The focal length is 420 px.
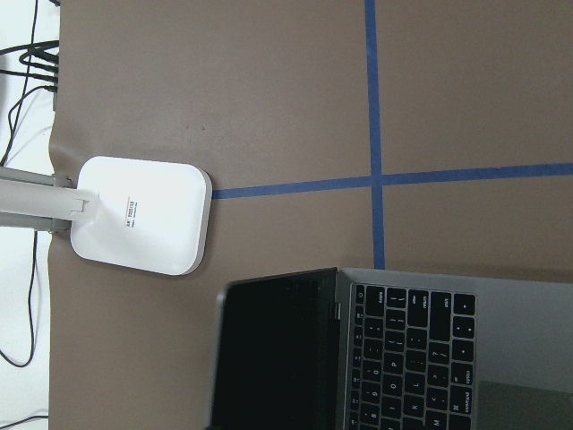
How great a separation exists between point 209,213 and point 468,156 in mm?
261

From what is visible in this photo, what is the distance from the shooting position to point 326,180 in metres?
0.41

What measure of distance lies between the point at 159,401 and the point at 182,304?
109 mm

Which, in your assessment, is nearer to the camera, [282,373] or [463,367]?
[282,373]

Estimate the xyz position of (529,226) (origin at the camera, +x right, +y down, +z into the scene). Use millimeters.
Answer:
(203, 8, 347)

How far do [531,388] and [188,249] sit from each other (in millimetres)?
334

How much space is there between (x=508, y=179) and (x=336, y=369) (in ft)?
0.74

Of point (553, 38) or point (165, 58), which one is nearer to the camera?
point (553, 38)

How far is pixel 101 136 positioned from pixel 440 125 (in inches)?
15.22

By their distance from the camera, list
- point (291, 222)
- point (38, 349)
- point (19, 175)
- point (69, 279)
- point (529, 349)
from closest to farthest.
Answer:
point (529, 349) → point (291, 222) → point (19, 175) → point (69, 279) → point (38, 349)

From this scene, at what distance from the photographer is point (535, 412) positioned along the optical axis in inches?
13.02

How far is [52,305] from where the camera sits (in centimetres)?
50.9

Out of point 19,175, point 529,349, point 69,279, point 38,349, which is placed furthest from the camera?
point 38,349

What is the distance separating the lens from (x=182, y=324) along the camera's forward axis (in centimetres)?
44.9

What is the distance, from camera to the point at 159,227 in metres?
0.45

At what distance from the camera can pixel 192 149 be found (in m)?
0.46

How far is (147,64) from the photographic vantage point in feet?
1.61

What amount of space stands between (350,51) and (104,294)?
38.3 cm

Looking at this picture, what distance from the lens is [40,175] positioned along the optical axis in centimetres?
48.0

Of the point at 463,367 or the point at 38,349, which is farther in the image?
the point at 38,349

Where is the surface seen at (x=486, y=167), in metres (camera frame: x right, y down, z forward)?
(0.174, -0.043, 0.362)

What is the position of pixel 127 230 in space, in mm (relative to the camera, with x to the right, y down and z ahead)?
(-175, 15, 458)

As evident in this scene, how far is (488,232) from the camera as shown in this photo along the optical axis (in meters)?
0.36
